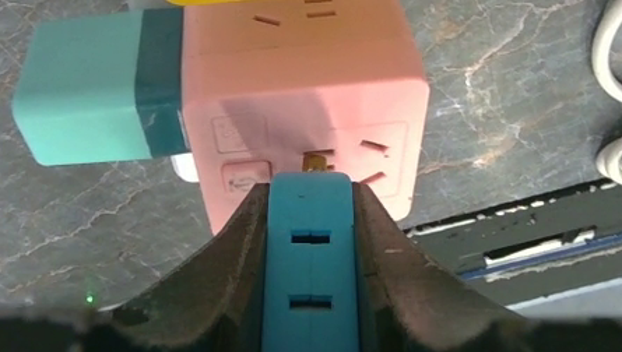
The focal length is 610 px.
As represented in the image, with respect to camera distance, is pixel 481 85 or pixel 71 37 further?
pixel 481 85

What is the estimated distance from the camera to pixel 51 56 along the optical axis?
162 mm

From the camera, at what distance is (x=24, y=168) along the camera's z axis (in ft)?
0.899

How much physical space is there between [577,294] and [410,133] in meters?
0.343

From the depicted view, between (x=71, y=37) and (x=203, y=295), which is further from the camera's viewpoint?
(x=71, y=37)

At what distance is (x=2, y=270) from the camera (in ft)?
1.094

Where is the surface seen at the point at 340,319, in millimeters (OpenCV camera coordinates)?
(3, 17, 73)

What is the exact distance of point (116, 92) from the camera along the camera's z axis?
0.502 feet

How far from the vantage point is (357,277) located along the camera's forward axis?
0.091 m

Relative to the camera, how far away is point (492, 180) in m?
0.325

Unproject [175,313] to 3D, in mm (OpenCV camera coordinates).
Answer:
(-17, 17, 77)

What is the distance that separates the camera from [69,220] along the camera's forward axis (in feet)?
1.005

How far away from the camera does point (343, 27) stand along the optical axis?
15.0 centimetres

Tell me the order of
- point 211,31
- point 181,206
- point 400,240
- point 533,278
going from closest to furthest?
point 400,240
point 211,31
point 181,206
point 533,278

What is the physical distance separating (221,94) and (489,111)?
0.587 ft

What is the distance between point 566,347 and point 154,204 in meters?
0.286

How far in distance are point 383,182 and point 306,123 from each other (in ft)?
0.108

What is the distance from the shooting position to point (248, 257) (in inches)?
3.88

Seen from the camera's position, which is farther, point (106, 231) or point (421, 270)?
point (106, 231)

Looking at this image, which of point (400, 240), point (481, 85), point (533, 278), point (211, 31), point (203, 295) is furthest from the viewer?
point (533, 278)

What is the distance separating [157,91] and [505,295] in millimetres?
335

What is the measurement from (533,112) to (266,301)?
9.37 inches

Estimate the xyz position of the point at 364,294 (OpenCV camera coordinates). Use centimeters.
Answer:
(0.7, 1.6, 8.4)
